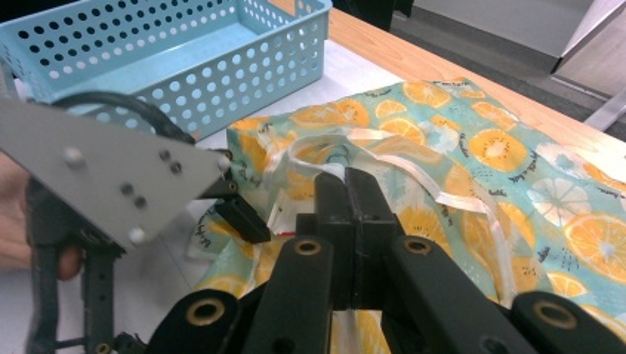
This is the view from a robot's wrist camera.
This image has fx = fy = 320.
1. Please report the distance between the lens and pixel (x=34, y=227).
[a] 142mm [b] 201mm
a
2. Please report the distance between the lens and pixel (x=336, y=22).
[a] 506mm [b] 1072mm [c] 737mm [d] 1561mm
a
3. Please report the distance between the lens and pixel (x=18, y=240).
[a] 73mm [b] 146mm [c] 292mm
b
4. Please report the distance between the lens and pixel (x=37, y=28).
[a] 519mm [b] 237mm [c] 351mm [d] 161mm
c
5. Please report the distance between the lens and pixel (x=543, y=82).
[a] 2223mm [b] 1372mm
b
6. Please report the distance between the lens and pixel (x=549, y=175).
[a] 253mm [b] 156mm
a
